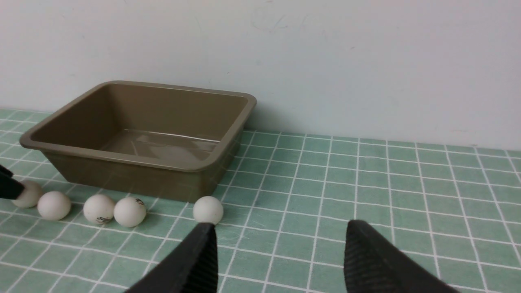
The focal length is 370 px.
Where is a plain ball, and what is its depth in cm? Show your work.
Pixel: (209, 212)
Endpoints: (193, 207), (223, 211)
Apparent span = sqrt((223 - 193)^2 + (211 - 207)^2) = 30 px
Physical span: about 4.0 cm
Distance = focal length * physical span / apparent span = 370 * 4.0 / 30 = 49.3 cm
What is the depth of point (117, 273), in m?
0.444
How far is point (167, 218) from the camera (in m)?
0.519
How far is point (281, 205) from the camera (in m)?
0.533
